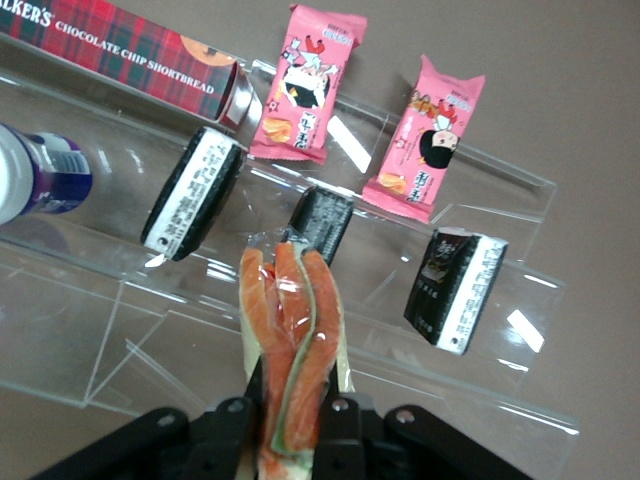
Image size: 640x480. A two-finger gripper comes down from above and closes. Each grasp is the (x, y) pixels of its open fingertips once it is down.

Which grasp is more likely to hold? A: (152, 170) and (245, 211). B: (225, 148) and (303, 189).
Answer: A

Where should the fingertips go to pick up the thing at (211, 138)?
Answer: [[158, 171], [239, 213]]

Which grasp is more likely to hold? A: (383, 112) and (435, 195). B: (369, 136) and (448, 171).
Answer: B

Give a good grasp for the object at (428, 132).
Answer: [[363, 135], [461, 161]]

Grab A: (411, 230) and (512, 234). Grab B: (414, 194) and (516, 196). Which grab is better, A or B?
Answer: A

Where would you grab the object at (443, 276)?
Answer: [[397, 260], [494, 306]]

